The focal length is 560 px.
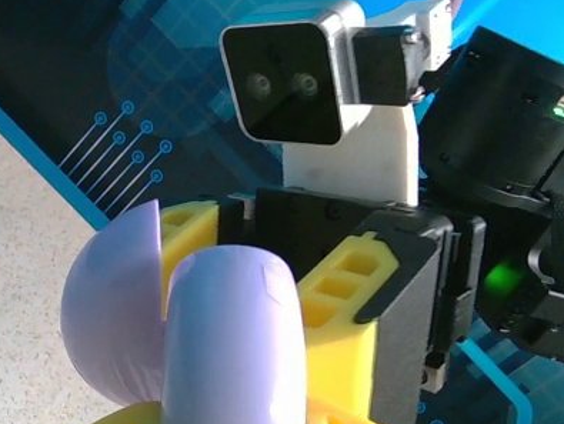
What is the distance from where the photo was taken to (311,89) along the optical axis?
175mm

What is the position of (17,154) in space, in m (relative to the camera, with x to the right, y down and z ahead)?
(-0.341, -0.074, 0.687)

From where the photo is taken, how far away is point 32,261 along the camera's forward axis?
561 mm

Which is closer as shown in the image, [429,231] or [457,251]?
[429,231]

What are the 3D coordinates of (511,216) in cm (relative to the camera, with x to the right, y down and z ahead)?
(10.7, 0.2, 27.2)

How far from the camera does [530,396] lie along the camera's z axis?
2.508ft

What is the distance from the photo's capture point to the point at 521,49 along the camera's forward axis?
0.721ft

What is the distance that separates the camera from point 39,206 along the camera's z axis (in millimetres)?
643

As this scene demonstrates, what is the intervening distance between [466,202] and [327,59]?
11.0cm

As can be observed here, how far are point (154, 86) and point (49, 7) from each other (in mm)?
178

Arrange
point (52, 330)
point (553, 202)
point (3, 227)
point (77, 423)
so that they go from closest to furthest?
1. point (553, 202)
2. point (77, 423)
3. point (52, 330)
4. point (3, 227)

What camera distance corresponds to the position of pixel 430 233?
0.161 meters

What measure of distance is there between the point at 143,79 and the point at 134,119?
54mm

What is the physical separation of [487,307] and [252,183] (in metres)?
0.486

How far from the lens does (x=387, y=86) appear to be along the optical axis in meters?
0.175

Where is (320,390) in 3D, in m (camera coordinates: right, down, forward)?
(0.009, 0.040, 0.126)

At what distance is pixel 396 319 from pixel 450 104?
13.3 cm

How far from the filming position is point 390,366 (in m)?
0.136

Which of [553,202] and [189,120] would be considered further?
[189,120]

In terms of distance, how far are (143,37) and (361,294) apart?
659mm

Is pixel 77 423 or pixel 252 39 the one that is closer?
pixel 252 39

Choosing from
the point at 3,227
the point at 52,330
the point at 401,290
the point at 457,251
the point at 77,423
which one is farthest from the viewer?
the point at 3,227

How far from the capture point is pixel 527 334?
0.893 feet
